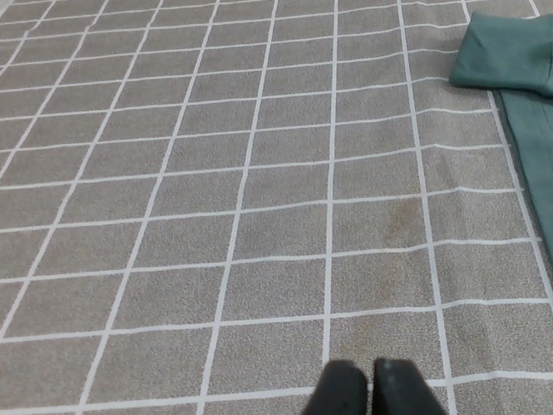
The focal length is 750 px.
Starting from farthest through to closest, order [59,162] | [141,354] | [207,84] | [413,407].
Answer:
[207,84] → [59,162] → [141,354] → [413,407]

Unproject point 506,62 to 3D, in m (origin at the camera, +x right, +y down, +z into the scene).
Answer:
(0.138, -0.087, 0.444)

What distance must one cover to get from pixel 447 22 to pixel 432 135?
5.84 inches

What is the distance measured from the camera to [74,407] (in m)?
0.296

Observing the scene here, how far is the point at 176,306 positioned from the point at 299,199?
0.292 feet

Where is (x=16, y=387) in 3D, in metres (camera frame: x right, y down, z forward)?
(-0.103, 0.072, 0.310)

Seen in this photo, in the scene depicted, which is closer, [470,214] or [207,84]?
[470,214]

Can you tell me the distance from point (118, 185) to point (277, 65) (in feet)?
0.491

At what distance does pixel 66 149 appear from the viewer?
458 millimetres

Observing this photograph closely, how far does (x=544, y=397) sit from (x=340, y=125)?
0.216 metres

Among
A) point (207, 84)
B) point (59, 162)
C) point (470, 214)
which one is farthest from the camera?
point (207, 84)

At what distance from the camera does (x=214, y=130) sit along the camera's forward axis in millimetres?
451

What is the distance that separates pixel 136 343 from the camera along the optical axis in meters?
0.320

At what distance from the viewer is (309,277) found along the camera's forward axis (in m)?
0.335

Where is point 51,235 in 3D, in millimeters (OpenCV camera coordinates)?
(-111, 14, 390)

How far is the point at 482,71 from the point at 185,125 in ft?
0.598

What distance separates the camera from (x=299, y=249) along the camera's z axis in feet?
1.155

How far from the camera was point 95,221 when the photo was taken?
395 millimetres

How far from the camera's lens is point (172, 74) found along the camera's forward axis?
20.44 inches

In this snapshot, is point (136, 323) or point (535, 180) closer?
point (136, 323)

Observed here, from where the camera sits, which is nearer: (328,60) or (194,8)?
(328,60)

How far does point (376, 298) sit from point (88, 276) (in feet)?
0.447

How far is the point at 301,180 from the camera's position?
0.398 meters
